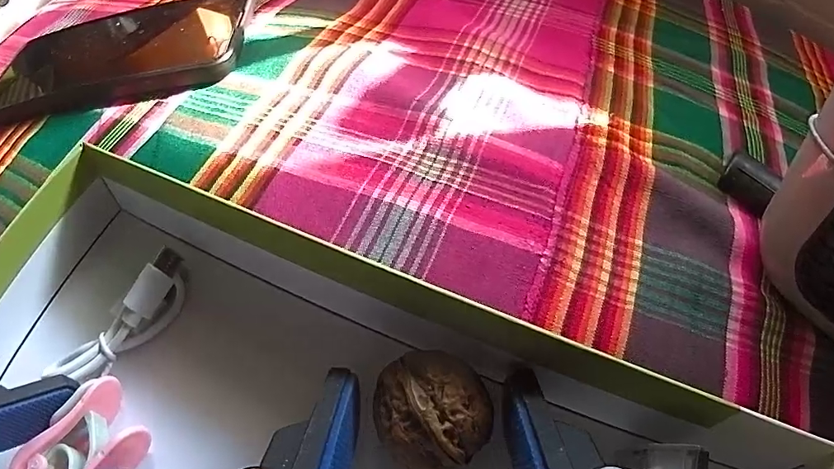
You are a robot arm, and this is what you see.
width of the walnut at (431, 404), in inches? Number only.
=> 1.1
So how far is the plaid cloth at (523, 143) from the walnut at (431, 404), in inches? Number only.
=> 4.5
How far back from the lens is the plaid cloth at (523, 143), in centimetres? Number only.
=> 18.6
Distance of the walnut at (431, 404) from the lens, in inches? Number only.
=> 4.2
